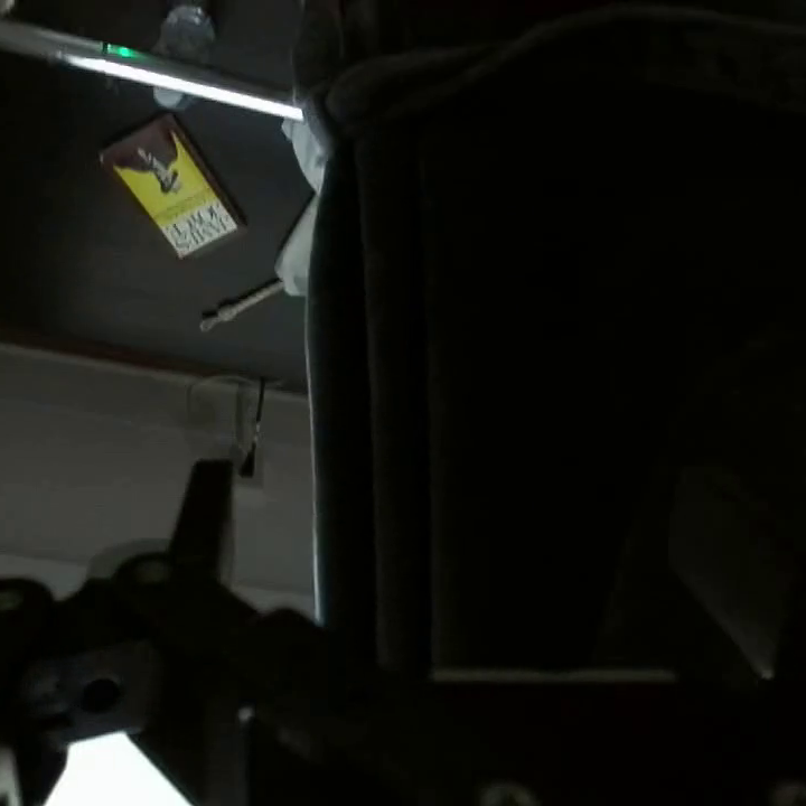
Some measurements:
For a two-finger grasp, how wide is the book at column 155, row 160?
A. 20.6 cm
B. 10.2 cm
B
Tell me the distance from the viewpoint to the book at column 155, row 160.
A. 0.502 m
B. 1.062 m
B
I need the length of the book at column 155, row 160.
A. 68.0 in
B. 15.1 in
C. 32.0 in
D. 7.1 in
D
